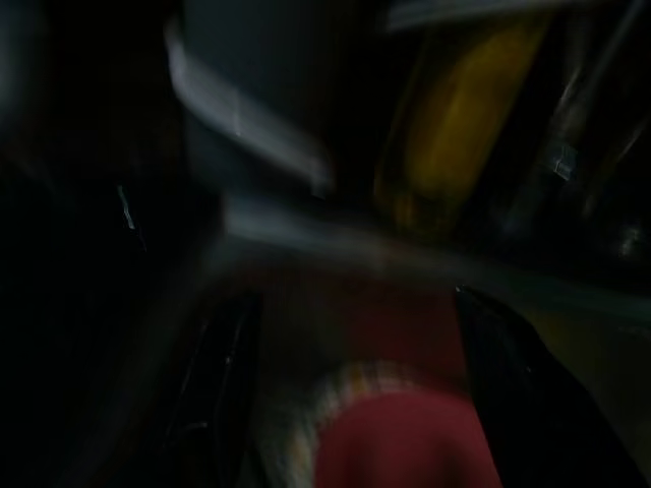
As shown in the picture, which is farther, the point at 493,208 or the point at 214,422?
the point at 493,208

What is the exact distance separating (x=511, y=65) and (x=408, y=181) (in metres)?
0.106

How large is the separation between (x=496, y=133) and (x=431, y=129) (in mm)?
46

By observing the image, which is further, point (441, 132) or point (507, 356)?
point (441, 132)

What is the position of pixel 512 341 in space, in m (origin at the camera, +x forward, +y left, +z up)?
(0.080, -0.036, -0.020)

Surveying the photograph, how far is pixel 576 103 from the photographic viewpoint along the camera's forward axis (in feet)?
0.996

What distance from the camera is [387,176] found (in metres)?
0.337

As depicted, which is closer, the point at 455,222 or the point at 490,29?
the point at 490,29

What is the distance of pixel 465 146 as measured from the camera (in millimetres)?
304

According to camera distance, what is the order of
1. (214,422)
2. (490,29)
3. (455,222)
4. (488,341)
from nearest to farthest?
(214,422) < (488,341) < (490,29) < (455,222)

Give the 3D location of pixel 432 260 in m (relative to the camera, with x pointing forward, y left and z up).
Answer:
(0.319, -0.083, -0.018)

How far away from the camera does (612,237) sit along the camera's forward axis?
357 mm

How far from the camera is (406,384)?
36.9 cm

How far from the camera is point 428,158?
31.5 cm

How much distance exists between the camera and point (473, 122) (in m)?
0.292

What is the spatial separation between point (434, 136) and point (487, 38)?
72 millimetres

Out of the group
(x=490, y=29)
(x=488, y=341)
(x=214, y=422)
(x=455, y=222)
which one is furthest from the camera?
(x=455, y=222)

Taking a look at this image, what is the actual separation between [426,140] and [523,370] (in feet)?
0.854

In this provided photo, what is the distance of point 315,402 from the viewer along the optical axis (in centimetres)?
35.3

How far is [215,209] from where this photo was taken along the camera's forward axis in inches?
11.43

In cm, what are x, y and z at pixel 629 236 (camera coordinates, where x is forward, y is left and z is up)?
(35.8, -26.6, 0.0)

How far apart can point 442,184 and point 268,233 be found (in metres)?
0.141

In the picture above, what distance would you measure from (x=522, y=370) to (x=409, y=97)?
0.269 metres
